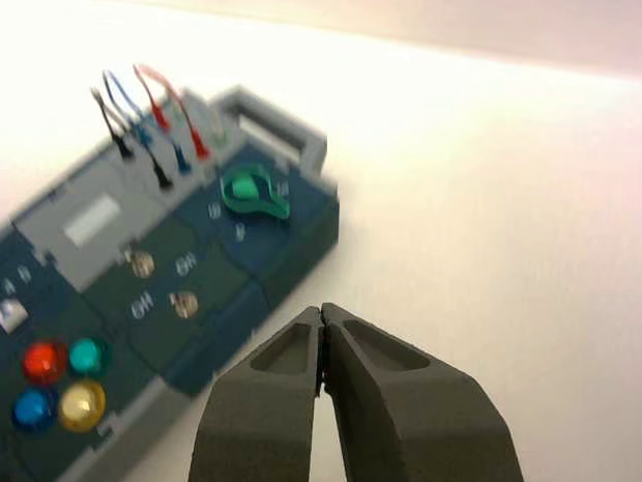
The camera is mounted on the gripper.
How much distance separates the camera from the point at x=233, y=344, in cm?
~37.0 cm
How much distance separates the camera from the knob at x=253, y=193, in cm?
~36.1 cm
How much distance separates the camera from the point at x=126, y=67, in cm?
~59.4 cm
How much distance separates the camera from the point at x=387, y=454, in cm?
~7.6 cm
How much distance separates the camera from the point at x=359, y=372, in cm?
~9.2 cm
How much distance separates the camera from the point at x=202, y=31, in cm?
~62.7 cm
